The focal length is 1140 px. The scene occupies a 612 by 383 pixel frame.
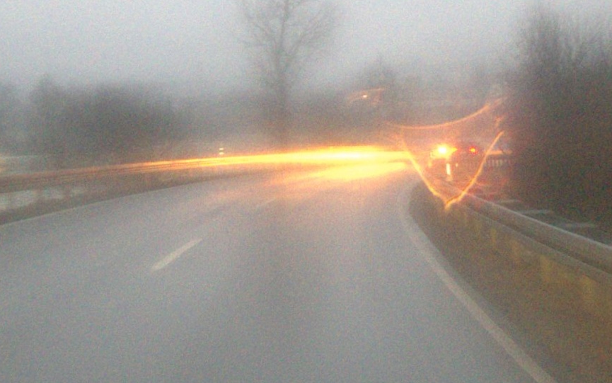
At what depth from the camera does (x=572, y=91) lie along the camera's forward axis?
2931 centimetres

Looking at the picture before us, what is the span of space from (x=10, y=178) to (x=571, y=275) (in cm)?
1095

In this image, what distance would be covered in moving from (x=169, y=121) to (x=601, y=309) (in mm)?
52682

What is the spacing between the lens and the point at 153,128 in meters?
61.5

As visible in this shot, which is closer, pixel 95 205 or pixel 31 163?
pixel 31 163

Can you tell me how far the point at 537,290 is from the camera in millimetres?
12264

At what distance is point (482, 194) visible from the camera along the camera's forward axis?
657 inches

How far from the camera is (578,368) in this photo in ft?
27.2

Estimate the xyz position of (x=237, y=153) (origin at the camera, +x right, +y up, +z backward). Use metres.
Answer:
(-2.67, 1.43, -44.28)

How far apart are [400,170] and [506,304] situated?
8.99 meters

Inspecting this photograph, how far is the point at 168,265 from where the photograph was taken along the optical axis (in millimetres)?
13638

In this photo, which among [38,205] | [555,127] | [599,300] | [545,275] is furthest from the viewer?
[555,127]

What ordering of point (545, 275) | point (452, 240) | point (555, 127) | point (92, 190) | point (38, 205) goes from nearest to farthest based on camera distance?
point (545, 275) → point (452, 240) → point (38, 205) → point (92, 190) → point (555, 127)

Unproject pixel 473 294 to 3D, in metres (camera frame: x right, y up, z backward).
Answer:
(1.68, -0.98, -11.53)

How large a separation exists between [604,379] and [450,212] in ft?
41.2

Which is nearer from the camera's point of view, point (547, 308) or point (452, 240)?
point (547, 308)

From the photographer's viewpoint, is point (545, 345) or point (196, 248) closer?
point (545, 345)

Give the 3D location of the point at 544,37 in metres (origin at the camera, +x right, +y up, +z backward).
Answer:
(6.54, 4.03, -31.25)

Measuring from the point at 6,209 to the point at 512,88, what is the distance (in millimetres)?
16247

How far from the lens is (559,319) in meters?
10.3

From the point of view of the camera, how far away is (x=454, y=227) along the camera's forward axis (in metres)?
20.7

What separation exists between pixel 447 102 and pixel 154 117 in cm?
4311

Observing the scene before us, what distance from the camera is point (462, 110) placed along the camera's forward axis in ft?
66.9
